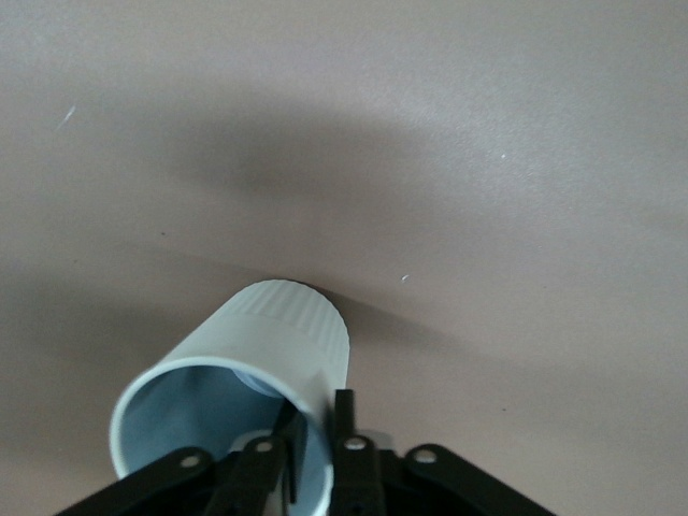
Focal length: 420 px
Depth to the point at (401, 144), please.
About 20.0 centimetres.
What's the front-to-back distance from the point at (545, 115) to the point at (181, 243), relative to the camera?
About 3.3 centimetres.
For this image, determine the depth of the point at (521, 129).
About 19.3 centimetres.
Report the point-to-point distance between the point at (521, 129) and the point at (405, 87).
About 5.8 centimetres.
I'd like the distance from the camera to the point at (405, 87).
About 19.3 centimetres.
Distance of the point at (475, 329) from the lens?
About 22.1 centimetres.
